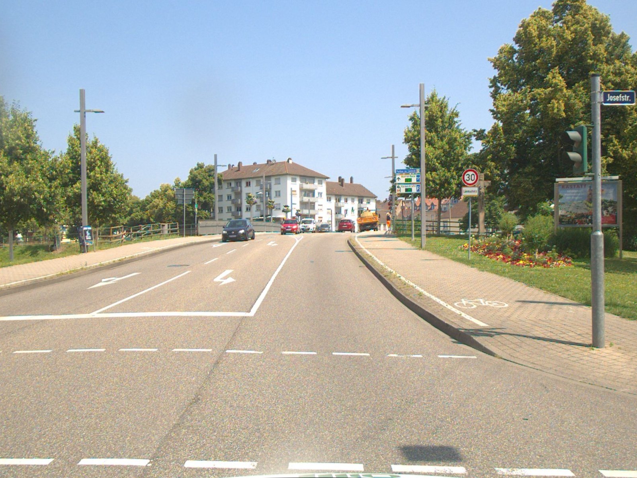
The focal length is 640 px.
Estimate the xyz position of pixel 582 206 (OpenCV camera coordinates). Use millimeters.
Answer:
(12098, -1430, 29553)

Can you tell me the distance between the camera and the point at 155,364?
7776mm

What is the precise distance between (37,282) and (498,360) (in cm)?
1488

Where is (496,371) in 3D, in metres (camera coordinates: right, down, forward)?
(2.09, 1.48, 7.59)

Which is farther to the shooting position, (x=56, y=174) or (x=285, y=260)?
(x=56, y=174)

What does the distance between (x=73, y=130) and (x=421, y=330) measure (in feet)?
109

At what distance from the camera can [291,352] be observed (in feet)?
28.3

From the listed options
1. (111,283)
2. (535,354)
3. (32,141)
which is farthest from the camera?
(32,141)

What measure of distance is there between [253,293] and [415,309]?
13.9ft

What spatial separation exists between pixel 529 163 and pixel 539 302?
3121 centimetres

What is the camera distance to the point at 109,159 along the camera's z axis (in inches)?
1515

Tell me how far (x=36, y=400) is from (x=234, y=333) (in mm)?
4066

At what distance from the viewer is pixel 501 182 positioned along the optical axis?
146 ft

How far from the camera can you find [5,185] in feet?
93.9

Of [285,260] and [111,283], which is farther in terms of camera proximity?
[285,260]

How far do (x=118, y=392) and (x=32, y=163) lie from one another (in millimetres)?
26080

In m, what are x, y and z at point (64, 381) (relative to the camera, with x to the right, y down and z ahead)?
(-2.75, 1.47, 6.95)

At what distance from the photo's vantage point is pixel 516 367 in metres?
7.92

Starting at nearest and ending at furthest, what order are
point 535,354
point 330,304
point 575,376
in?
point 575,376 < point 535,354 < point 330,304

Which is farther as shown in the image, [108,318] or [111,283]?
[111,283]

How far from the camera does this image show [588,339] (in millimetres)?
9147

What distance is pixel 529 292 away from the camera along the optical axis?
14.1 metres

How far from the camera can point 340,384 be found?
6.95 metres
